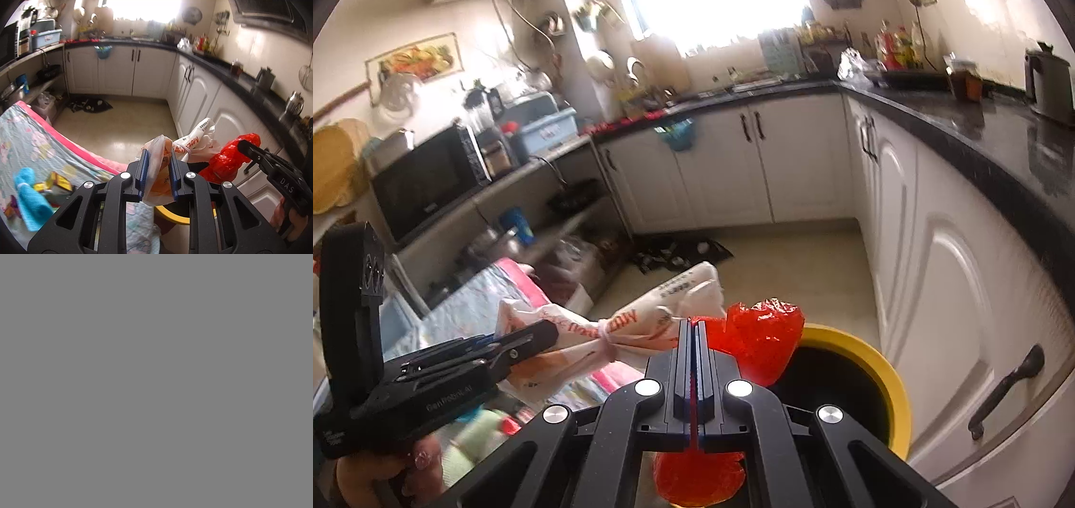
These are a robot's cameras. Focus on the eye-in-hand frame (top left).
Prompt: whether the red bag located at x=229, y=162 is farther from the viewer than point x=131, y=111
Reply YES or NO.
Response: NO

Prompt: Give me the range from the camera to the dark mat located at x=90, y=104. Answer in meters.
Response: 1.253 m.

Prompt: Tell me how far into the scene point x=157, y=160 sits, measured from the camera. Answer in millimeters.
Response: 93 mm.

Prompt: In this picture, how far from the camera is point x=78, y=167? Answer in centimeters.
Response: The depth is 21.0 cm.

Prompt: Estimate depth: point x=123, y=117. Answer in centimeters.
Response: Roughly 124.3 cm from the viewpoint.

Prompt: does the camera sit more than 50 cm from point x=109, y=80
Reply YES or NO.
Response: YES

